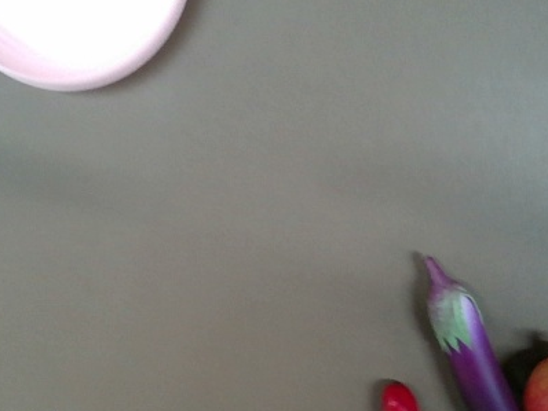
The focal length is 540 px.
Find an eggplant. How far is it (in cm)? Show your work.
Location: (488, 373)
Edge pixels: (461, 394), (502, 372)
Apparent span = sqrt((502 - 461)^2 + (394 - 372)^2) = 47 px
True span ≈ 3.8 cm
Depth = focal length * true span / apparent span = 540 * 3.8 / 47 = 43.7 cm
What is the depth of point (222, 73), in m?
0.410
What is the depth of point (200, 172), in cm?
43.3
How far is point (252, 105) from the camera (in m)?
0.415
